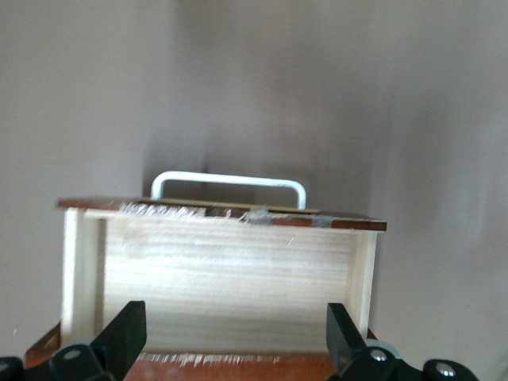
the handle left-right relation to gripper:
Left
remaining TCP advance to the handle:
271 mm
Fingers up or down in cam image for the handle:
Up
